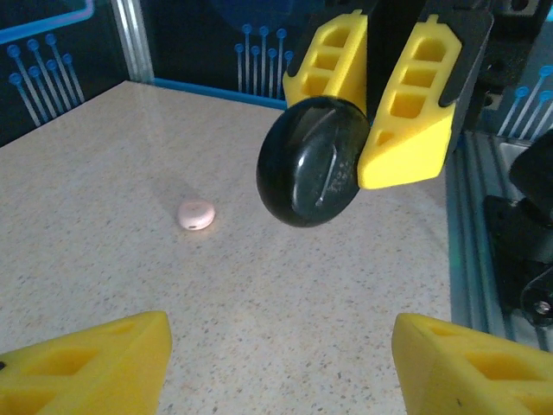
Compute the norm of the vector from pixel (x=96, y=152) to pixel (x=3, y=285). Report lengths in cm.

~26.1 centimeters

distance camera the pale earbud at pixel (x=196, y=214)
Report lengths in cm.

~42.0 centimeters

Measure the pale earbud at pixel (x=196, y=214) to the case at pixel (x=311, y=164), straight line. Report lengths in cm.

~33.3 centimeters

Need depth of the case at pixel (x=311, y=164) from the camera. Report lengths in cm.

~10.7 centimeters

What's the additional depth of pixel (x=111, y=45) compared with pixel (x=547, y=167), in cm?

~39.5 centimeters

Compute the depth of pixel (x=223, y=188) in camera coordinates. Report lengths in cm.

~49.1 centimeters

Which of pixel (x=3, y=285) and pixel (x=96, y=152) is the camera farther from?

Pixel (x=96, y=152)

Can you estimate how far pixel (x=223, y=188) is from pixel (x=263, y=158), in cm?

~38.8 centimeters

